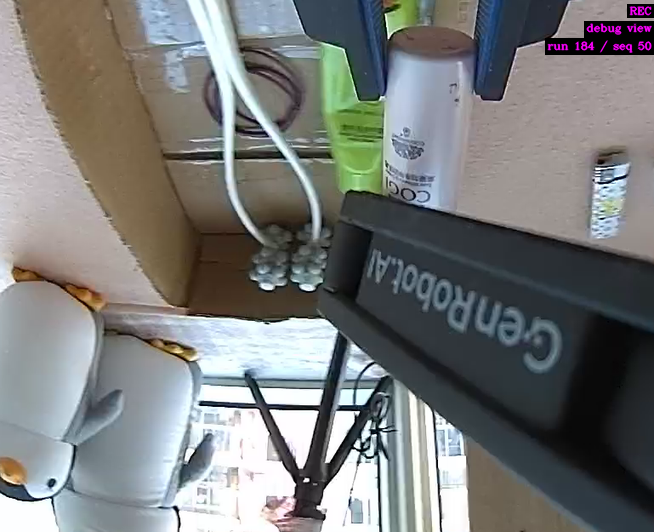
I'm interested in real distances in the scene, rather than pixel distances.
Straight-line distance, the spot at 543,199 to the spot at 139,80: 265 mm.
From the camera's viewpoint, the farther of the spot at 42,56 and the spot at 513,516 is the spot at 513,516.
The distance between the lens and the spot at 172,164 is 314 mm.
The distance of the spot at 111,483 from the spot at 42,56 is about 451 mm.
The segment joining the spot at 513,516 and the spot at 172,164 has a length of 422 mm.
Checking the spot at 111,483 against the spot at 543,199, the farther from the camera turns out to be the spot at 111,483.
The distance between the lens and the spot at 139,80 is 262 mm.
